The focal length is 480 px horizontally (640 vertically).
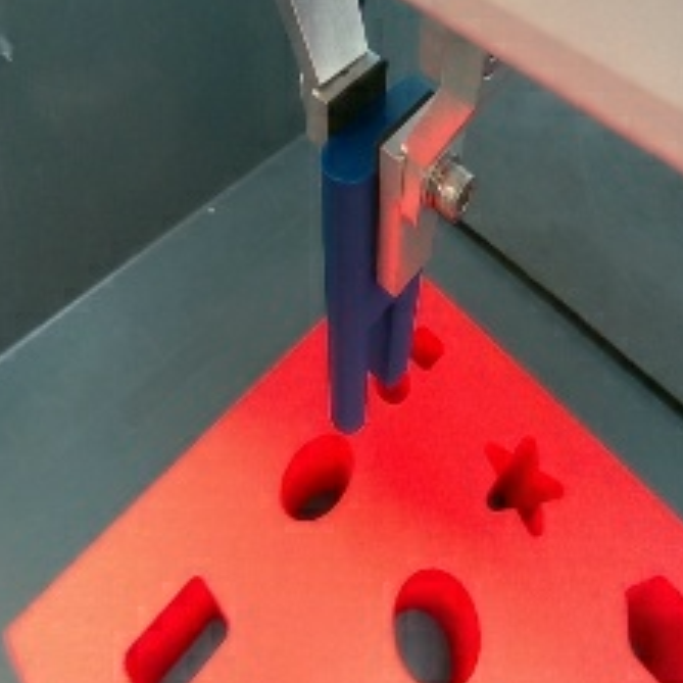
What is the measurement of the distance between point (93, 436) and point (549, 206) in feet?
1.030

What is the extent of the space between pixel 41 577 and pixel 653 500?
0.981ft

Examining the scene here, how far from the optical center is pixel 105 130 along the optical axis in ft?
0.992

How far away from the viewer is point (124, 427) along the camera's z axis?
0.920 feet

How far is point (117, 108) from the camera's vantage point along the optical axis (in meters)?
0.303

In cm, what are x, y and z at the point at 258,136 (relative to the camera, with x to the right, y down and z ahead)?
(-6.6, -12.4, 38.3)

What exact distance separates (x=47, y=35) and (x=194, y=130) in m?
0.098

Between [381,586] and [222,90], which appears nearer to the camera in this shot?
[381,586]

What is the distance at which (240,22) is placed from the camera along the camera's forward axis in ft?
1.119

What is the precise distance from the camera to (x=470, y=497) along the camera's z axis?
21.6 cm

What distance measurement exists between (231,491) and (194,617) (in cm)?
4.4

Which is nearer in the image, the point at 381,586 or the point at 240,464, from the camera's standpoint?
the point at 381,586

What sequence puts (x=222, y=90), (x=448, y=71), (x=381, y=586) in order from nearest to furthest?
(x=448, y=71) < (x=381, y=586) < (x=222, y=90)

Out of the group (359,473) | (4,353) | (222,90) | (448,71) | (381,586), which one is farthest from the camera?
(222,90)

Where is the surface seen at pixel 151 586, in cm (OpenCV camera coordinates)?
(-7.7, 7.4, 19.3)

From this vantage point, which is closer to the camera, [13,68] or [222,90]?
[13,68]

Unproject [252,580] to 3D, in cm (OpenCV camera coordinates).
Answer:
(-3.6, 7.3, 19.6)

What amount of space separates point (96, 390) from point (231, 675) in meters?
0.170

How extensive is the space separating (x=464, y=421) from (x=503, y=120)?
0.637ft

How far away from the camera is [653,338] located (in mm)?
299

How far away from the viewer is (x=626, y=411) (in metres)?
0.299

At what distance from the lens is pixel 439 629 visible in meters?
0.234

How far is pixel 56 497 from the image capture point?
26.0 cm
